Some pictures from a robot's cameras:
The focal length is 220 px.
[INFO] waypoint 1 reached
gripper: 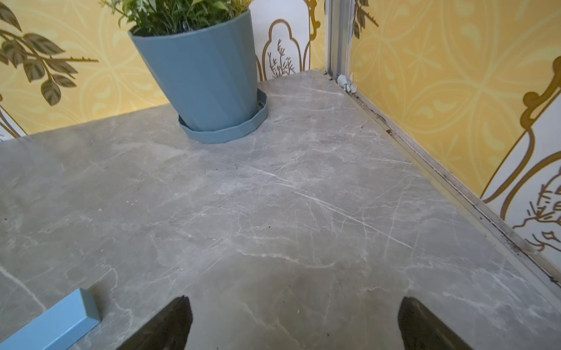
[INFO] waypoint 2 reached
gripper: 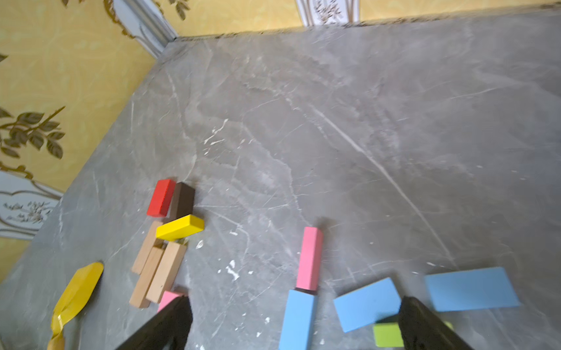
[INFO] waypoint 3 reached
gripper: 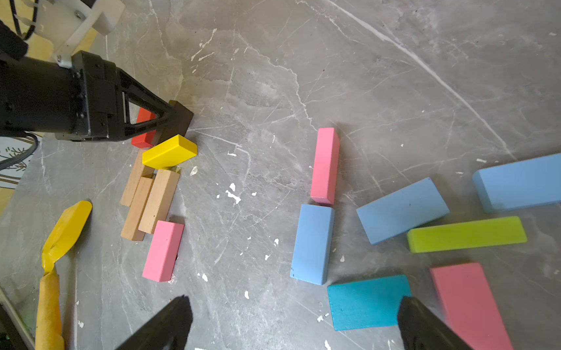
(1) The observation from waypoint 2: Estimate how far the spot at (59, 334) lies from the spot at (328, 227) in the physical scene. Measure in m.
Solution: 0.415
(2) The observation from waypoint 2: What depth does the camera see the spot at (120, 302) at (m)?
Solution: 0.341
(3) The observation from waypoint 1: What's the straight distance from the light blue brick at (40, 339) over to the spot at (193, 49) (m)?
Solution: 0.252
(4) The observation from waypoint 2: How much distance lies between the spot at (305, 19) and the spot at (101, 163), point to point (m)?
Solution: 0.548
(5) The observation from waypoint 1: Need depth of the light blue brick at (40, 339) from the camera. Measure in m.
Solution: 0.159
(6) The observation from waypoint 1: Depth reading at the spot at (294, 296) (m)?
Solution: 0.169
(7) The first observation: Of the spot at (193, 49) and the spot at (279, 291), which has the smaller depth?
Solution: spot at (279, 291)
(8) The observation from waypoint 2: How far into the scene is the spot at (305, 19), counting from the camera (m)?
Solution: 0.463
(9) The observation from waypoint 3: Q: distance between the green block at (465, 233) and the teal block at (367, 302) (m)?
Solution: 0.078
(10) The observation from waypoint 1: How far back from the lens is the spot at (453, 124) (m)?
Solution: 0.279
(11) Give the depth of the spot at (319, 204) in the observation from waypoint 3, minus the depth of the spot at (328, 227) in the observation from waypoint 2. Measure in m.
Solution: -0.060
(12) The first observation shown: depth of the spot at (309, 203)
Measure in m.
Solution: 0.229
